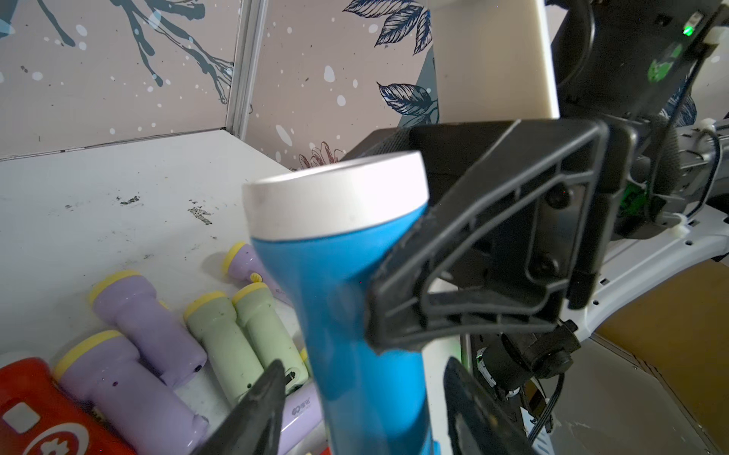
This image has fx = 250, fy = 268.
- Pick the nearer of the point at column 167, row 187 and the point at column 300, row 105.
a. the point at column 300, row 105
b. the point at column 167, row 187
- b. the point at column 167, row 187
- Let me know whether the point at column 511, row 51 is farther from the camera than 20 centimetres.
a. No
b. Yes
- a. No
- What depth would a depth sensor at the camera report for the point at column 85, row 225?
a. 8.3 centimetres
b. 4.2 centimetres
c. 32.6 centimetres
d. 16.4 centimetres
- c. 32.6 centimetres
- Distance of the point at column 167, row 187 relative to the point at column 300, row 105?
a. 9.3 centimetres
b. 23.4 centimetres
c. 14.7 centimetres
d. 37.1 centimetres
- d. 37.1 centimetres
